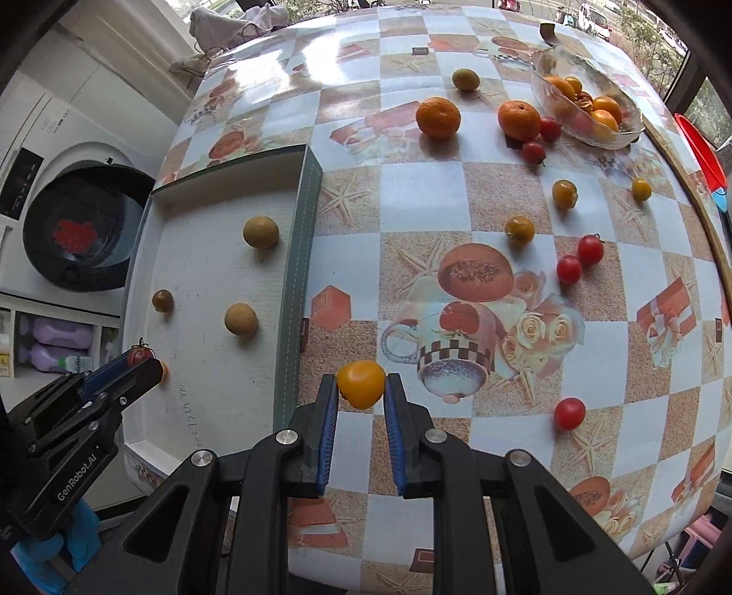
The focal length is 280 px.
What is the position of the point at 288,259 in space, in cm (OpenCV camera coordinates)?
(-4.6, -3.4, 17.6)

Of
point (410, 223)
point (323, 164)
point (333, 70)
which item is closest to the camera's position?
point (410, 223)

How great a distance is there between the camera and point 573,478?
13.5cm

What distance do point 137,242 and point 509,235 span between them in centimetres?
35.0

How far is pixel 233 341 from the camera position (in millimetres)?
211

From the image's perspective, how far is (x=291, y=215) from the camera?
0.217 metres

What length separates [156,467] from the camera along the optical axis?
0.185 m

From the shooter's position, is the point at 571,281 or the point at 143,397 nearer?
the point at 571,281

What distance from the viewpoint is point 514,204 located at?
0.176 m

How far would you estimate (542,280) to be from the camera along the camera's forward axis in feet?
0.541

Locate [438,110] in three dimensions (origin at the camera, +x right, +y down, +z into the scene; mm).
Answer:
(61, -156, 170)

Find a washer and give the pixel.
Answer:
(76, 228)

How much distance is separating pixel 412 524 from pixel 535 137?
1.041 feet

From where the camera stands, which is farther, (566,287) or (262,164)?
(262,164)

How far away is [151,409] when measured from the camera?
0.229m

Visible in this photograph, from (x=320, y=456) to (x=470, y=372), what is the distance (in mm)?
130

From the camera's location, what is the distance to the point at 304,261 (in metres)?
0.199

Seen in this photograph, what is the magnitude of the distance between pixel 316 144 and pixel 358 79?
0.349 ft
